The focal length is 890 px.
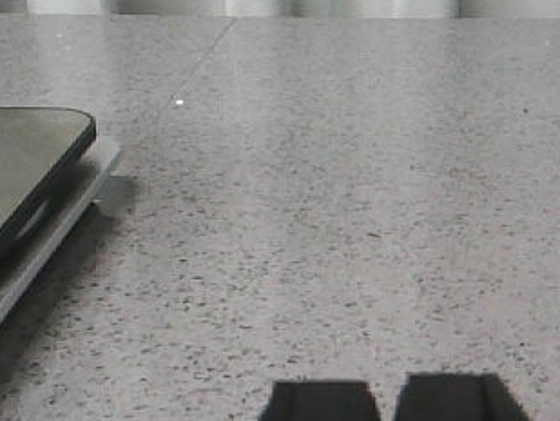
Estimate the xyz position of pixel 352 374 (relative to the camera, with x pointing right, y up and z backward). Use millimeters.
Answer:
(23, -52, -280)

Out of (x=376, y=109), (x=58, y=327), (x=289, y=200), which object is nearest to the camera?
(x=58, y=327)

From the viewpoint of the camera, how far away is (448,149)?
445 millimetres

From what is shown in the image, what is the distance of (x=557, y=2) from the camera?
690 mm

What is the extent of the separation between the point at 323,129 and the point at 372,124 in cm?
2.7

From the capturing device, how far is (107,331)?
0.31 metres

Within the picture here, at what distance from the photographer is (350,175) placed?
42.1 cm

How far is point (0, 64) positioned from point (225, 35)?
0.506ft

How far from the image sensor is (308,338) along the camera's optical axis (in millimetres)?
299

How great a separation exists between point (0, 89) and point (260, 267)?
10.98 inches

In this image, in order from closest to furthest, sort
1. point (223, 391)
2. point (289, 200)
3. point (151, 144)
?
1. point (223, 391)
2. point (289, 200)
3. point (151, 144)

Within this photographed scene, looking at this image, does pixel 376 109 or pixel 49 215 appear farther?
pixel 376 109

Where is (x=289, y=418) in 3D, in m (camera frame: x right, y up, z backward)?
(0.001, -0.023, -0.098)

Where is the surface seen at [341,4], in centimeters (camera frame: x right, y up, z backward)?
(5.0, 16.6, -71.9)

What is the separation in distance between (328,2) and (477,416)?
0.65m

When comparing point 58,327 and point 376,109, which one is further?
point 376,109

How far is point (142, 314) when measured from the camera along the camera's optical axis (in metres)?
0.32

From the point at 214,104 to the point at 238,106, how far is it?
0.01 metres

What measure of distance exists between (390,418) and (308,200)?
15.5 cm

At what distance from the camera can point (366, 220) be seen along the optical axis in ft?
1.24

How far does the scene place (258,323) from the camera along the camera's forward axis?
1.011 feet

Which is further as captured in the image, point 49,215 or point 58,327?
point 49,215

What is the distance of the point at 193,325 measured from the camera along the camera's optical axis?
30.8cm
